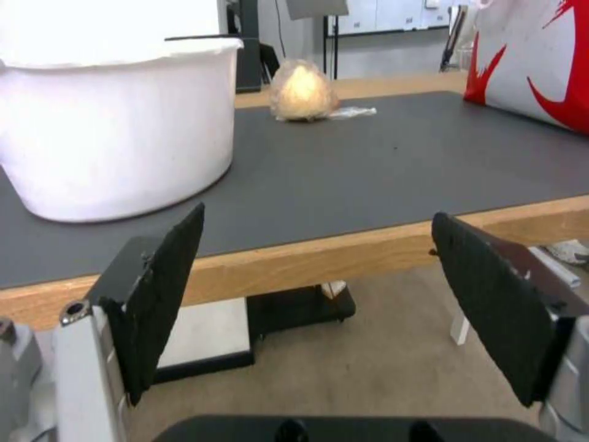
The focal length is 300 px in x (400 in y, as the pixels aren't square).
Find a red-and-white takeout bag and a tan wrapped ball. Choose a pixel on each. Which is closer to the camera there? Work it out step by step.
Red-and-white takeout bag: at (540, 61), depth ≈ 35.9 cm
Tan wrapped ball: at (302, 93), depth ≈ 43.4 cm
Comparison: 35.9 < 43.4
Closer: red-and-white takeout bag
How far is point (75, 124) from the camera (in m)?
0.205
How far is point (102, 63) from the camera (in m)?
0.187
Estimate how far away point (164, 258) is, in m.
0.101
